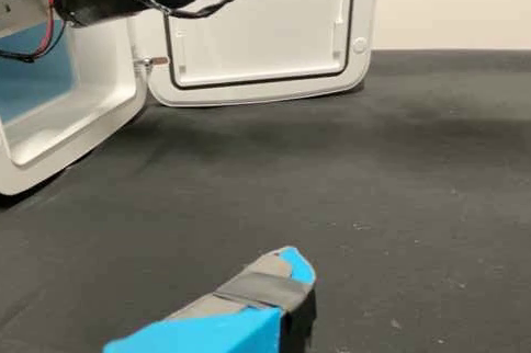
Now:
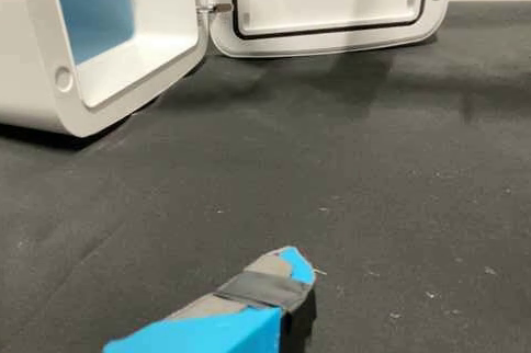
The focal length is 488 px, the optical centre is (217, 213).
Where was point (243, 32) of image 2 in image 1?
[179, 83]
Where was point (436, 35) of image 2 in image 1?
[362, 83]
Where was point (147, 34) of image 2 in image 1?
[84, 87]
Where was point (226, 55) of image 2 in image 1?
[165, 105]
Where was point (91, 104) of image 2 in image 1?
[21, 162]
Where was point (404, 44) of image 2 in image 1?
[333, 92]
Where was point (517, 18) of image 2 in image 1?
[435, 66]
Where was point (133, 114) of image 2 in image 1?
[67, 168]
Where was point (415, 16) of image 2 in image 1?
[341, 68]
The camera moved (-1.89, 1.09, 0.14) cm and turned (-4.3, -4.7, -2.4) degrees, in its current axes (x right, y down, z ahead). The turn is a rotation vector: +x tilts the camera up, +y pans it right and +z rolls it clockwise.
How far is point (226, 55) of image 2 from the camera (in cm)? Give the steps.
In image 1: (165, 105)
Lens distortion: small
With the camera's turn undone = (165, 105) rotated by (4.3, 4.7, 2.4) degrees = (210, 65)
Parallax in x = 210 − 226 = -16 px
Pixels from centre = 210 − 217 = -7 px
Depth = (focal length × move right − pixels from centre × move ahead) / parallax = (488 × (-1.89) − (-7) × 0.14) / (-16) = (-922.32 − (-0.98)) / (-16) = -921.34 / (-16) = 57.6 cm
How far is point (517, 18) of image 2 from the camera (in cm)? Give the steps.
In image 1: (435, 66)
Lens distortion: too large to triangulate
Depth ≈ 59.9 cm
